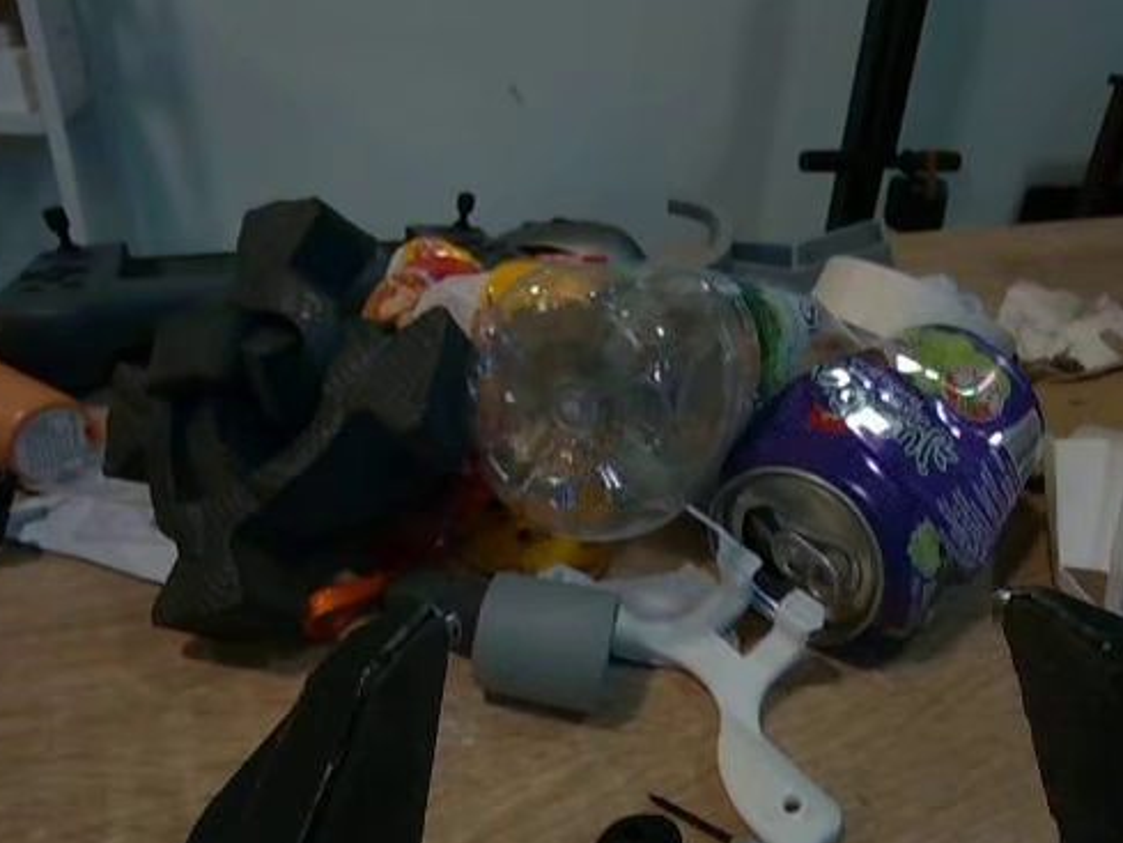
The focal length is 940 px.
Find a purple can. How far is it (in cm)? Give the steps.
Position in the image: (873, 481)
Edges: (807, 374), (970, 570)
Apparent size = √((970 - 807)² + (570 - 374)²) = 255 px
Actual size ≈ 6.7 cm
Depth = focal length × actual size / apparent size = 940 × 6.7 / 255 = 24.7 cm
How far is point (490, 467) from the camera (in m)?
0.22
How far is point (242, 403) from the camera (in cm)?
23.6
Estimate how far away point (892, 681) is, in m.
0.24
